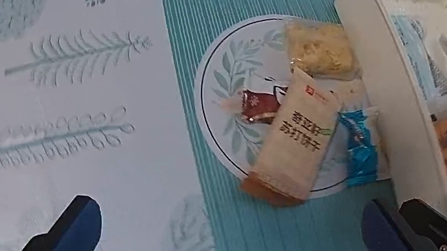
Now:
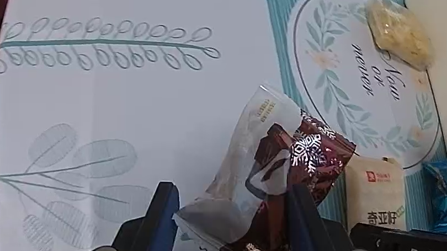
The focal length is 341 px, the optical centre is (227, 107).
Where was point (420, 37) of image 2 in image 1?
[337, 52]
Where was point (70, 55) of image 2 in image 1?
[28, 154]
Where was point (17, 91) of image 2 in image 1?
[1, 187]
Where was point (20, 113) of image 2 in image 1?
[6, 202]
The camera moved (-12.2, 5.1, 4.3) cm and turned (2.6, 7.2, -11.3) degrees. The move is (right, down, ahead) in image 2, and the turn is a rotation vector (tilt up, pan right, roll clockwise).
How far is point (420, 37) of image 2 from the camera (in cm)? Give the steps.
Same point in image 1: (337, 52)
Lens distortion: too large to triangulate
Estimated depth ≈ 31.2 cm
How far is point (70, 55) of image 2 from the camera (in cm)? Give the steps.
Same point in image 1: (28, 154)
Lens distortion: too large to triangulate
Estimated depth ≈ 21.0 cm
